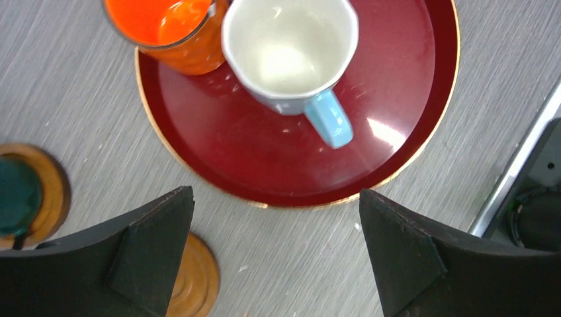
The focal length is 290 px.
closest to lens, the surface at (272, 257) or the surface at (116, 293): surface at (116, 293)
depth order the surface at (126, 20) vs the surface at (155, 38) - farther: surface at (155, 38)
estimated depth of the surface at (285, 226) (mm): 292
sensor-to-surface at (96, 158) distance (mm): 300
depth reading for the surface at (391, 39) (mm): 285
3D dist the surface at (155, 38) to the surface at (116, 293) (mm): 262
